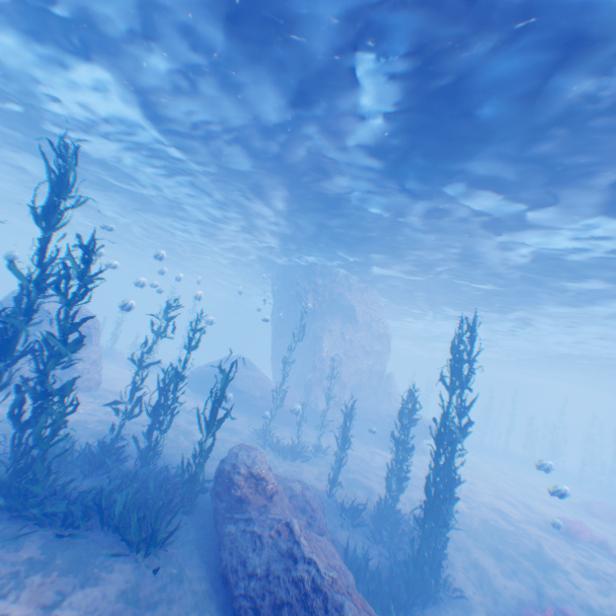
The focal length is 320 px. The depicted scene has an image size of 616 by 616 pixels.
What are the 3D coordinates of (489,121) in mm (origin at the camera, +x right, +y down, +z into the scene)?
(5164, -5305, 9107)

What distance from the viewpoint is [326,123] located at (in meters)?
10.8

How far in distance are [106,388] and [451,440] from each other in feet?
62.3

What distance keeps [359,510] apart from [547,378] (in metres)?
57.2

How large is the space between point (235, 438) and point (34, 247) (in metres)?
82.4

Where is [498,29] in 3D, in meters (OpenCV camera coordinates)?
(4.08, -5.98, 6.87)

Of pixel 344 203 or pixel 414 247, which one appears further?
pixel 414 247

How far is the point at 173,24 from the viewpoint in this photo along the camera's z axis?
877cm

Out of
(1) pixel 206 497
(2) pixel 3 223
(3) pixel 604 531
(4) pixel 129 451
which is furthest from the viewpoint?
(2) pixel 3 223

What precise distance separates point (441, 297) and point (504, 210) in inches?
551

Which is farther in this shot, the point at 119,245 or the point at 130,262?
the point at 130,262

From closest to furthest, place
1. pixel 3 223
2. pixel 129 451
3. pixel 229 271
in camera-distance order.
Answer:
pixel 129 451
pixel 229 271
pixel 3 223

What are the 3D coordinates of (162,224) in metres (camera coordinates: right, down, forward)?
(-12.63, -7.24, 27.36)

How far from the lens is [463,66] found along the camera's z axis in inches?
308

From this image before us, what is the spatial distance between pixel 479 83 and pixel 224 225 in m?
18.5

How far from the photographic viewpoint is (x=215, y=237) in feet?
87.9

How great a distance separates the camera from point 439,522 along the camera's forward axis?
31.3 ft

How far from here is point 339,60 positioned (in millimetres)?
8516

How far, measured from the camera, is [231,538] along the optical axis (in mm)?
7505

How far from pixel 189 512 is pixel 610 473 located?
137ft

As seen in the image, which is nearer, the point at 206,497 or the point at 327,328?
the point at 206,497

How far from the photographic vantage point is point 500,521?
49.4 feet

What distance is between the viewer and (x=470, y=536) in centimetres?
1323
